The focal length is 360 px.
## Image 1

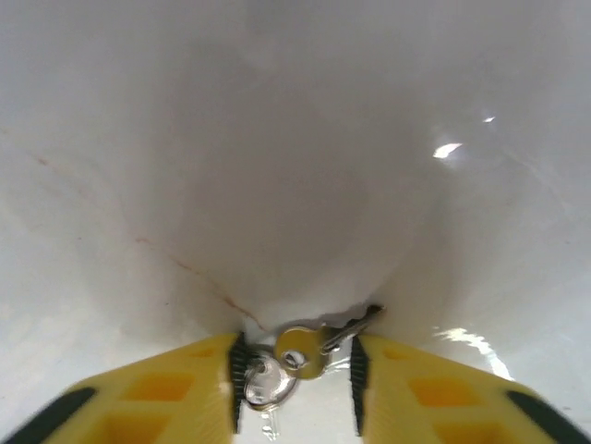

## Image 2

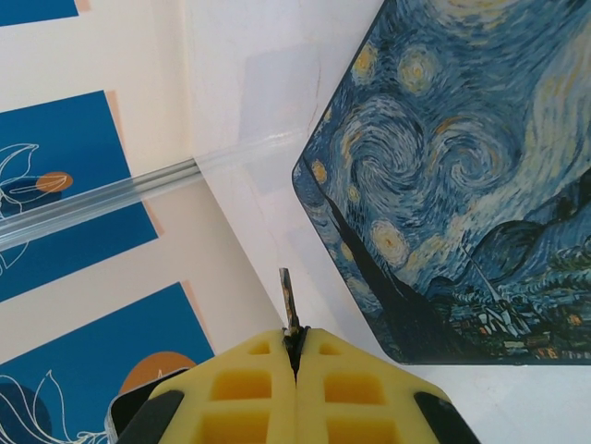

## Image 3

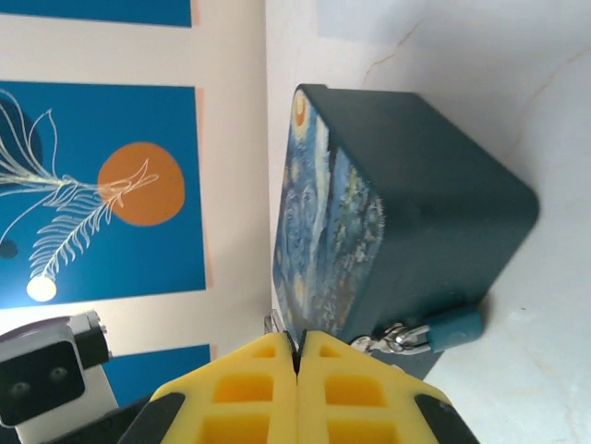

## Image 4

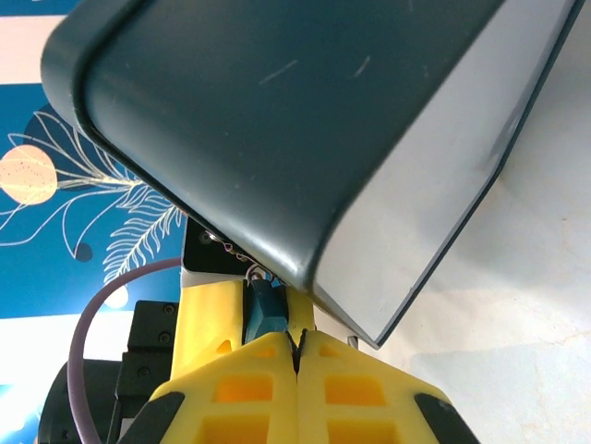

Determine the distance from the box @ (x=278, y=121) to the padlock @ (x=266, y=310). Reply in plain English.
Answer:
Around 6.7 cm, point to point.
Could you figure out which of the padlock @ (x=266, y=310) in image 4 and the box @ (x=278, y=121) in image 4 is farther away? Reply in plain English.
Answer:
The padlock sits farther back.
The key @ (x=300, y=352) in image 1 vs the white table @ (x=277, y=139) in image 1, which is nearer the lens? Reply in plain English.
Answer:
Closer: the white table
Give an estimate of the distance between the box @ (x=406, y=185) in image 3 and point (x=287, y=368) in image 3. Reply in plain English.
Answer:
About 9.1 cm.
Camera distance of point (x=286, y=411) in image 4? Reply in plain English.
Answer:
The camera is 5.9 cm from point (x=286, y=411) in image 4.
